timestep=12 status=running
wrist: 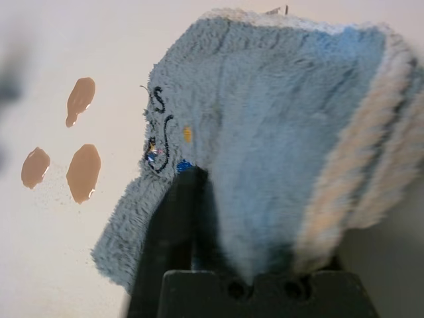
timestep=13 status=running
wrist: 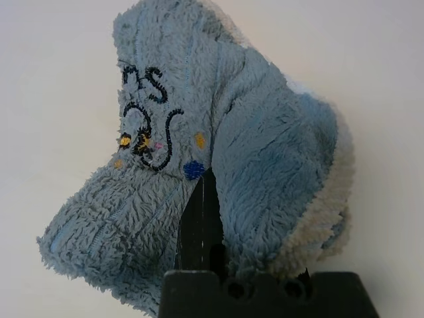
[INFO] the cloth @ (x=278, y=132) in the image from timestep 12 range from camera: 104 millimeters
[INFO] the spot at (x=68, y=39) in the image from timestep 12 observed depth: 262 millimeters
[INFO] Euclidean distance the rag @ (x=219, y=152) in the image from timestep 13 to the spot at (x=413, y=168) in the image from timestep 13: 113 millimeters
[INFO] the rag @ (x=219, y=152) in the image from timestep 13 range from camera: 119 millimeters
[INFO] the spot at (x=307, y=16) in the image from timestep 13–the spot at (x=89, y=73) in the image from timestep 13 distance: 137 millimeters
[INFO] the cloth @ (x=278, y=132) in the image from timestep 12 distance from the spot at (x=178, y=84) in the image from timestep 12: 69 millimeters
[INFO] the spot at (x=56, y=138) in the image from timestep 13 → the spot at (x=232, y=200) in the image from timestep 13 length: 107 millimeters
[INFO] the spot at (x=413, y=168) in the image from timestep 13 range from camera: 144 millimeters
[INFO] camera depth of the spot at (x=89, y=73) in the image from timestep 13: 152 millimeters
